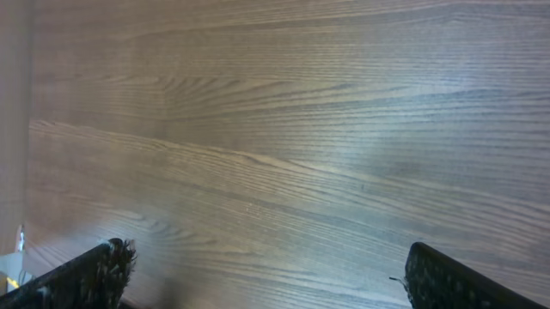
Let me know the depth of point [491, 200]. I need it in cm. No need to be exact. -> ~33 cm
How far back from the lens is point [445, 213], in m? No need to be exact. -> ~0.35 m
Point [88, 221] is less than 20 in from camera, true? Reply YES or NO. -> NO
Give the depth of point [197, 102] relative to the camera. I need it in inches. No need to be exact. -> ~20 in
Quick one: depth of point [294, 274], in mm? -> ~435 mm
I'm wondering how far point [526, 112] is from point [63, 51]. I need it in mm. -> ~912 mm
